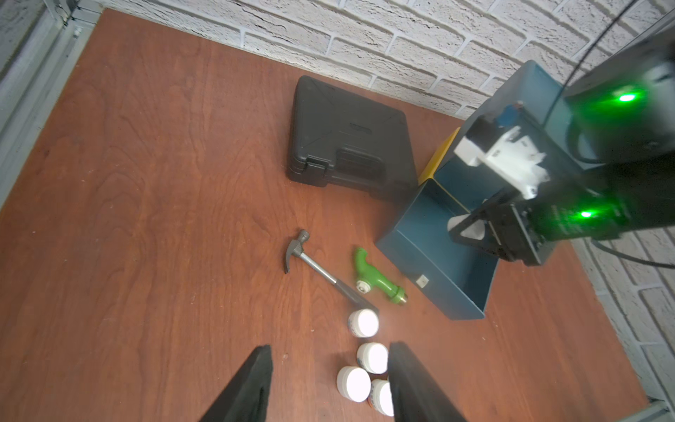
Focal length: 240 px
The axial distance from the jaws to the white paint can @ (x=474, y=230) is 21.4 centimeters.
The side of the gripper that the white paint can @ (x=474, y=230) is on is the right.
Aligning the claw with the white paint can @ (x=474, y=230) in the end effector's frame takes 19.1 centimeters to the right and 7.1 centimeters down.
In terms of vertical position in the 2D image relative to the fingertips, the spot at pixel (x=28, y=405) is further down.
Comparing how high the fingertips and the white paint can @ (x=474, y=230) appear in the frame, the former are lower.
